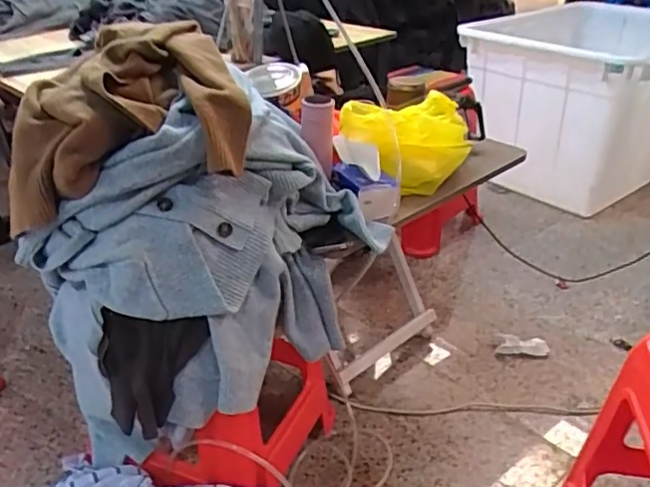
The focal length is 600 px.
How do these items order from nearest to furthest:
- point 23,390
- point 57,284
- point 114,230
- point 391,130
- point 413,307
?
1. point 114,230
2. point 57,284
3. point 391,130
4. point 23,390
5. point 413,307

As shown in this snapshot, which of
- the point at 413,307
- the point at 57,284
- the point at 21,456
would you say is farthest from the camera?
the point at 413,307

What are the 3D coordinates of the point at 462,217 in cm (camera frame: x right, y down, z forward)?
(44.0, -8.3, 193.1)

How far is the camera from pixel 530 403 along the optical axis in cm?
135.1

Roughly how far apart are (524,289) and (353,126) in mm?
850

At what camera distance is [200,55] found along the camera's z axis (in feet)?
2.74

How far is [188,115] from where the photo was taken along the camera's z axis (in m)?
0.81

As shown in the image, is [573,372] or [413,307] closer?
[573,372]

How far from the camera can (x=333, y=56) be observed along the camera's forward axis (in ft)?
4.58

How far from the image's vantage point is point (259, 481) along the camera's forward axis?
1.05 meters

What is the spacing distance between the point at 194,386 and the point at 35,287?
3.103ft

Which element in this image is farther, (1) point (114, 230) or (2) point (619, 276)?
(2) point (619, 276)

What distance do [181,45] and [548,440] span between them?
1051 mm

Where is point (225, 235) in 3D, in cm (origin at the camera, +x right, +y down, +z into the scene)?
(-14.3, -1.2, 86.7)

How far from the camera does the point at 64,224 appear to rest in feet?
2.75

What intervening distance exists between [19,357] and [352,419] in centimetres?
81.8

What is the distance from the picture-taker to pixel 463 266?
1.81m

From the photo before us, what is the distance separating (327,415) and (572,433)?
1.734 feet

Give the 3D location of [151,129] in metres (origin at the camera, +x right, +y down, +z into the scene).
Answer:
(-0.232, -0.151, 0.802)

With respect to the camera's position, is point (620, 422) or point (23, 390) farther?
point (23, 390)

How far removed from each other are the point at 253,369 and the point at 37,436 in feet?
2.08

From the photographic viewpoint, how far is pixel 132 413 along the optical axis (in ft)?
2.90

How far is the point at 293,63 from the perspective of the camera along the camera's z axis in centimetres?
119.9
